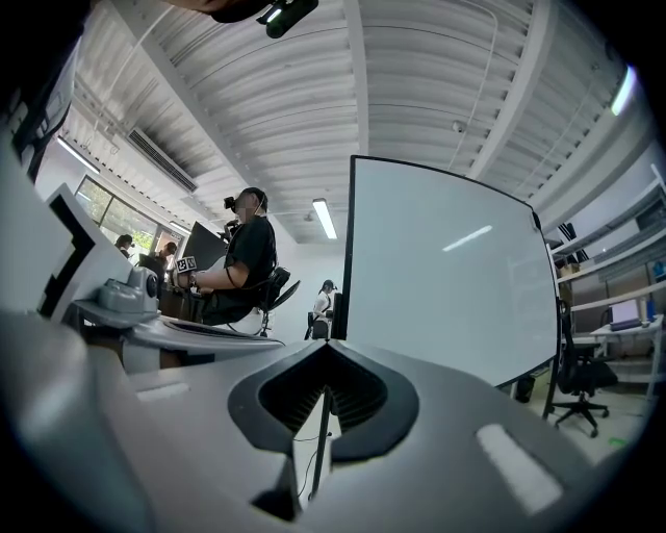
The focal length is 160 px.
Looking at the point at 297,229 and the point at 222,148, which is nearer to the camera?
the point at 222,148

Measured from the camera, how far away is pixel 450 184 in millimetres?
548

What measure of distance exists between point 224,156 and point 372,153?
1.878 m

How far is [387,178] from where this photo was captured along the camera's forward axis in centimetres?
54.5

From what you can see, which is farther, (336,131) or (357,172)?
(336,131)

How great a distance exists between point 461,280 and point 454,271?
0.131ft

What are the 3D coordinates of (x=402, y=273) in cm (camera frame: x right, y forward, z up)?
(20.5, 43.0, -2.7)

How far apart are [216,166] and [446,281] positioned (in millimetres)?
2977

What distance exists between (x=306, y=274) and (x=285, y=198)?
5.637 feet

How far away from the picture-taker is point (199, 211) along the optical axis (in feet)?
9.009

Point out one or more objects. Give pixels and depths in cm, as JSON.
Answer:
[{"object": "whiteboard", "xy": [446, 280], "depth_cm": 42.1}]

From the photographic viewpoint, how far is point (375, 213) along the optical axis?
492 millimetres

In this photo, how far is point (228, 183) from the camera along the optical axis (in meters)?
2.241

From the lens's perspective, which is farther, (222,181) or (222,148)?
(222,181)

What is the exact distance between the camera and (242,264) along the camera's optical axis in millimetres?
636

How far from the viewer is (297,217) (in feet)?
10.050

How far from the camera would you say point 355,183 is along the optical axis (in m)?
0.534

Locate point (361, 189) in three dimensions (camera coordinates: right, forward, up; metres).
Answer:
(0.108, 0.524, 0.264)
